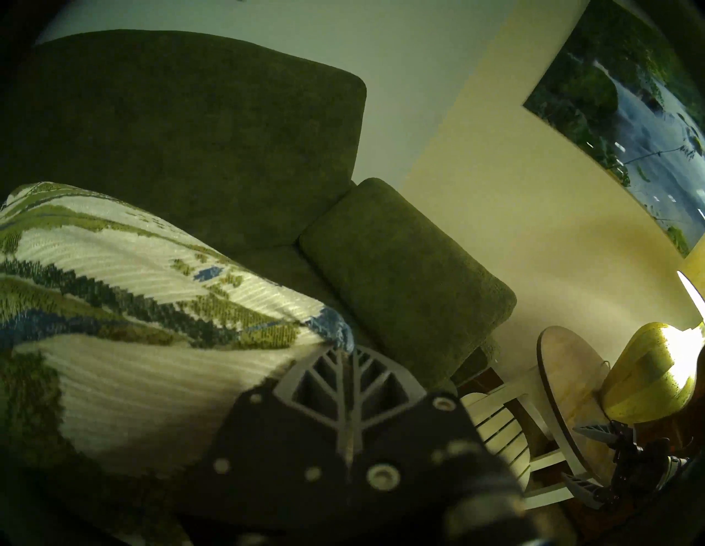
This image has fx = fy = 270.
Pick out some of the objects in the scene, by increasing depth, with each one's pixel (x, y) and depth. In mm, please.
1. green couch: [249, 150], 509 mm
2. round side table: [571, 372], 750 mm

